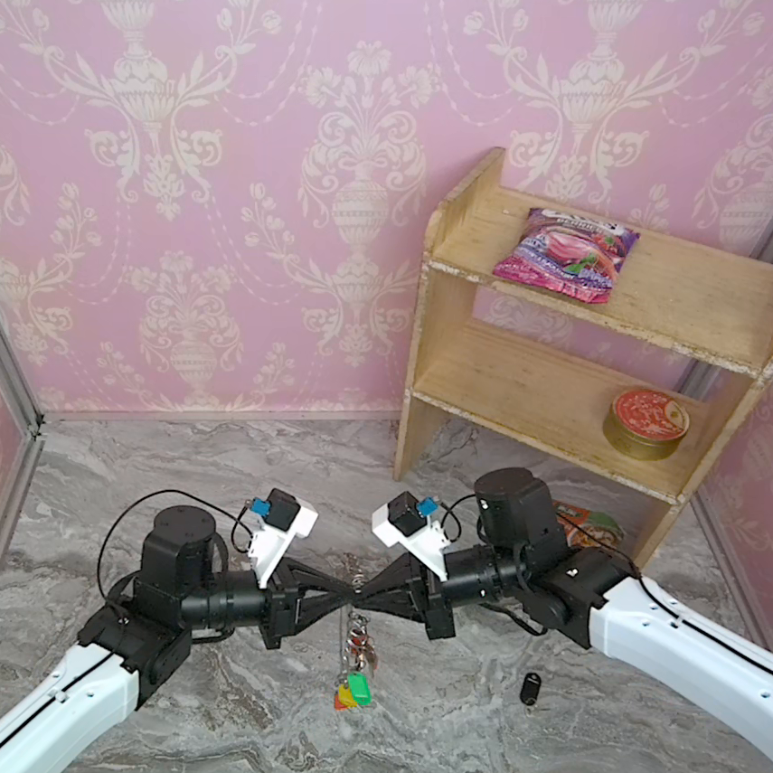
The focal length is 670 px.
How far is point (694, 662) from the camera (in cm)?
50.3
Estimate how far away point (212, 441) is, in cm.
120.1
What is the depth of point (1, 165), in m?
0.923
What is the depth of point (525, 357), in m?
1.023
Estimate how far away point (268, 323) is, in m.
1.116
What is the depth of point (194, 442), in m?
1.194
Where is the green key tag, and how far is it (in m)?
(360, 692), 0.729 m
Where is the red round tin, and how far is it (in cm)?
(640, 424), 87.6 cm
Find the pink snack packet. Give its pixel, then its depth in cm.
(579, 258), 75.9 cm
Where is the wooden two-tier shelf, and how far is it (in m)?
(744, 306), 0.750 m
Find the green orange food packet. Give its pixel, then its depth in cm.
(589, 528), 105.4 cm
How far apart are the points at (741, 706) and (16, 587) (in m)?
0.921
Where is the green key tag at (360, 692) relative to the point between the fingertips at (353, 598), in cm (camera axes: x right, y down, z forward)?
0.8, 10.2, 0.4
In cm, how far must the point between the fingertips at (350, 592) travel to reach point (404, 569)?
7.0
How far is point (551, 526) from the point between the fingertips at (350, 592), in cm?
21.9
